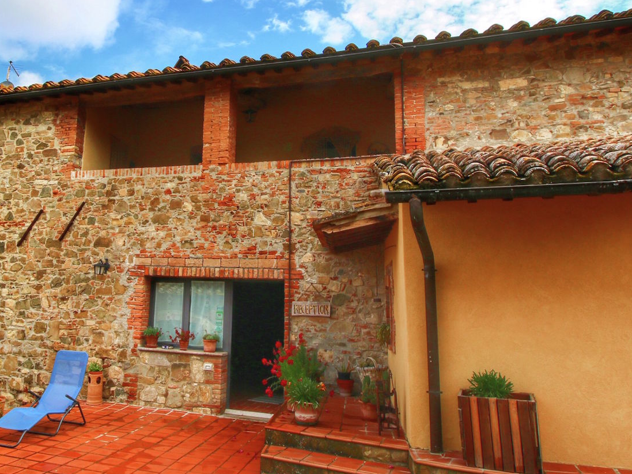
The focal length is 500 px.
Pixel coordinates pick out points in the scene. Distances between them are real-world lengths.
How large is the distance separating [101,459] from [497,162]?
16.2ft

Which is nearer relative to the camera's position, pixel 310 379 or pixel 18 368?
pixel 310 379

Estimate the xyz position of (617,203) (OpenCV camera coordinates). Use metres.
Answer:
(2.52, -0.32, 5.03)

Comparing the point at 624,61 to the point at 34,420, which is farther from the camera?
the point at 624,61

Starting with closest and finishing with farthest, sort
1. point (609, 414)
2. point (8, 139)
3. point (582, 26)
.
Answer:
point (609, 414) → point (582, 26) → point (8, 139)

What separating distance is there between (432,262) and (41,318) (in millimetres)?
6697

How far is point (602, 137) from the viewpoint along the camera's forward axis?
7.28 meters

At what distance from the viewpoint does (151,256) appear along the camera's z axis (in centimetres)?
786

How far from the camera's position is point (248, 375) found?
1036 centimetres

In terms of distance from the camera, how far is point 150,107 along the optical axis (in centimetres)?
1052

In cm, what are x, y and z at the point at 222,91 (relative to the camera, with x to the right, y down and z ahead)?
(-156, -237, 787)

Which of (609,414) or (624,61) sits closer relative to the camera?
(609,414)

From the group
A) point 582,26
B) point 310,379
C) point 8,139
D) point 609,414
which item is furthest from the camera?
point 8,139

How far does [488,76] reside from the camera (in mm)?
7605

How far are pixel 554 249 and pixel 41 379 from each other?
768 cm

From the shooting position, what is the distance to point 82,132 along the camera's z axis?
8.45m

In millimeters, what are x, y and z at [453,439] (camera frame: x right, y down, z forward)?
(1138, 1797, 4969)

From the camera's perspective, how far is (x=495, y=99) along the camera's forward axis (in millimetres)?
7549

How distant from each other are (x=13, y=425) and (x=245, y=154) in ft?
21.5

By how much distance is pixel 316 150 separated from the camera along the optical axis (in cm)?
1012

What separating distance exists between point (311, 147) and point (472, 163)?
570cm

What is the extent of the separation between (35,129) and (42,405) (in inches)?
199

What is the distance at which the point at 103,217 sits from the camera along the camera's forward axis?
808 cm
